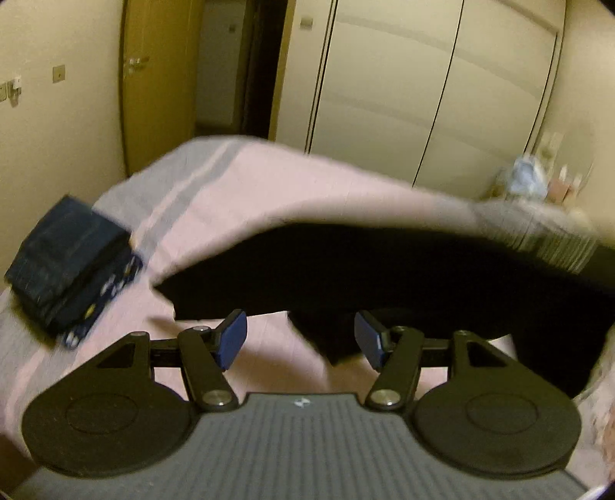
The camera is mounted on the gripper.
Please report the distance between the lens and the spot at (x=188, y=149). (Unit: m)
Around 1.114 m.
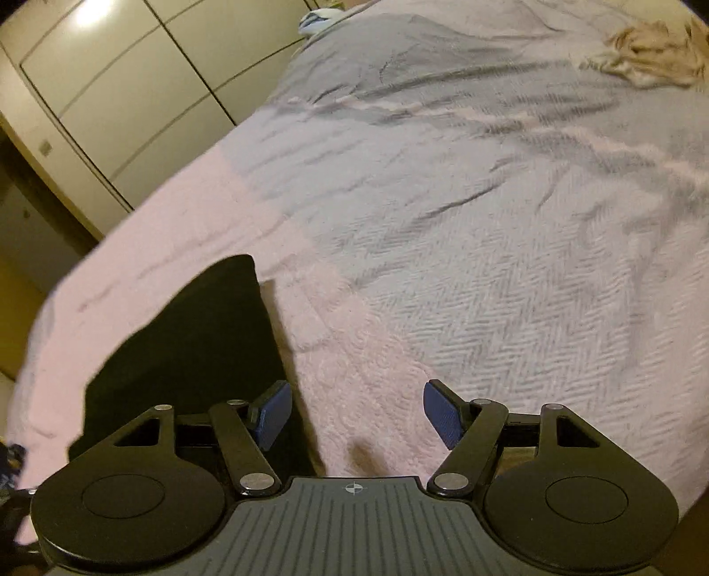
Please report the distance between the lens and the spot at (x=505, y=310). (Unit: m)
Around 0.215 m.
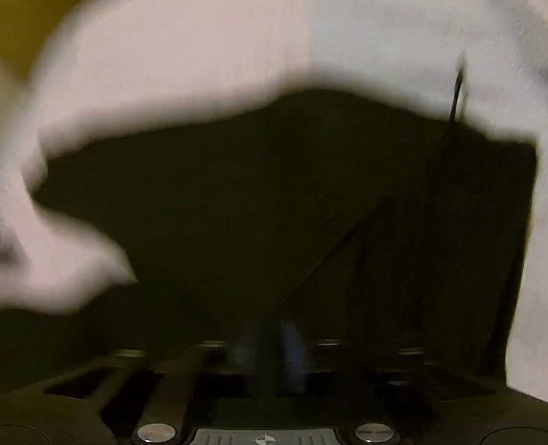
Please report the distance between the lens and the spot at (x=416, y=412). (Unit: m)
Around 0.062 m.
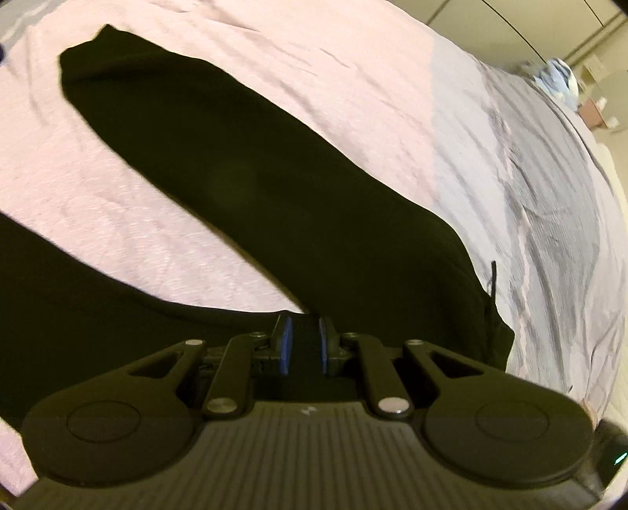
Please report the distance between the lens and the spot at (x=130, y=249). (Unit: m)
Around 0.242 m.
